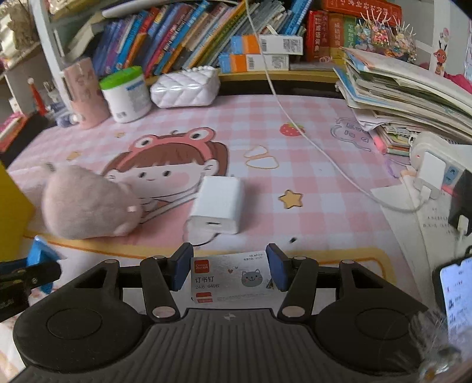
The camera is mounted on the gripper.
left or right: which way does the white charger block located at (217,209) go to reach the plush? left
At a 2 cm opening, is the white charger block located at (217,209) narrow enough for the gripper fingers? (Y/N) N.
